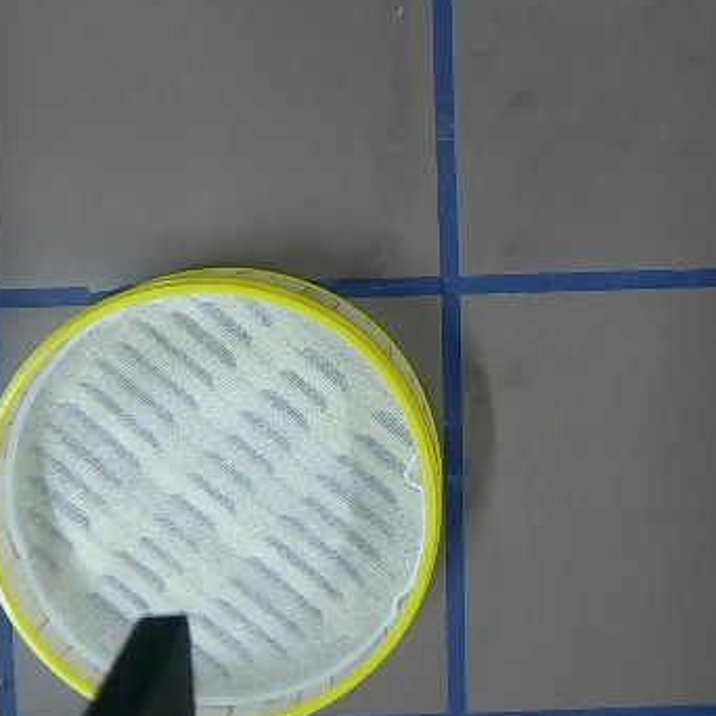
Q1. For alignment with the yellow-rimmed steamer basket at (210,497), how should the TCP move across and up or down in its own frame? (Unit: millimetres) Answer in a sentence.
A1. In the tool frame, pointing the fingers straight at the yellow-rimmed steamer basket at (210,497) calls for a shift of 114 mm to the left and 86 mm down.

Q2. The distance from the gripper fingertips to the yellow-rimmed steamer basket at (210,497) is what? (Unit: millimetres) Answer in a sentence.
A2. From the end effector fingertips to the yellow-rimmed steamer basket it is 357 mm.

